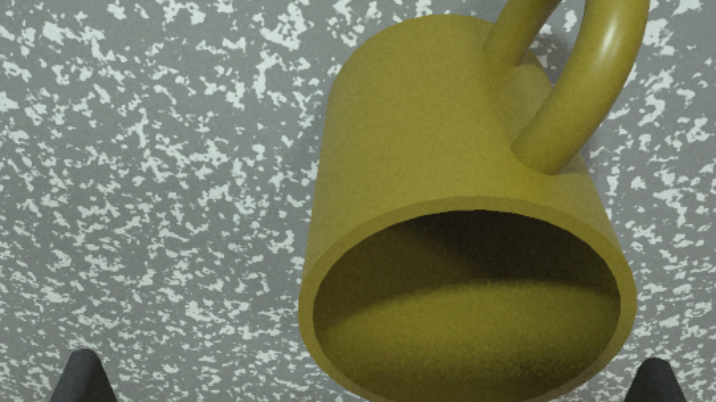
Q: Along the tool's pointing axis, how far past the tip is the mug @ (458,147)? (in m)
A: 0.026 meters forward.
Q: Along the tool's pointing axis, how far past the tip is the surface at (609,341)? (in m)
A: 0.011 meters forward.
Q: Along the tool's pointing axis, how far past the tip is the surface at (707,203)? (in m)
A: 0.086 meters forward.
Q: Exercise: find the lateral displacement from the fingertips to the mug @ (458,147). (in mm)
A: Should be 16 millimeters to the right.
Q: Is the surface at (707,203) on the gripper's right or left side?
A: Going by the photo, right.
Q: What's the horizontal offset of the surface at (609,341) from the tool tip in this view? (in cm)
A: 4.8 centimeters to the right.
